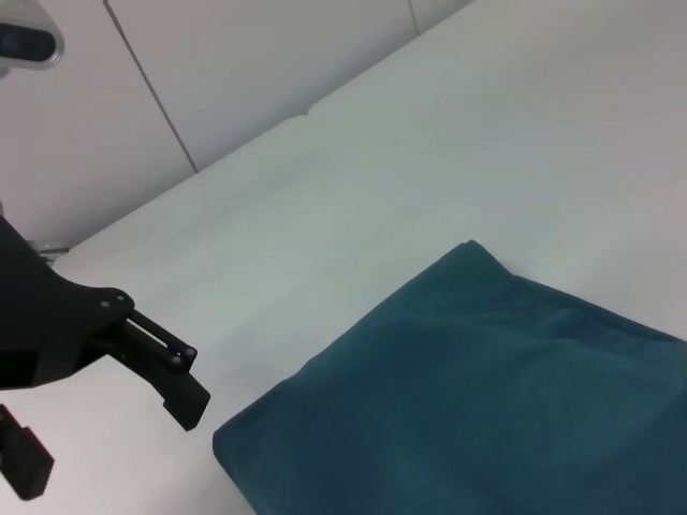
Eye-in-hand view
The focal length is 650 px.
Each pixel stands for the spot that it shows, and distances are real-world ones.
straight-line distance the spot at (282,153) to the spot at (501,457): 0.50 m
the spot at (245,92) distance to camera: 0.82 m
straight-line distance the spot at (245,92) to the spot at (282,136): 0.08 m
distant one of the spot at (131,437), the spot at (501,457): The spot at (131,437)
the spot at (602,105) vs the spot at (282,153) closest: The spot at (602,105)
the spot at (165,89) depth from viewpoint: 0.77 m
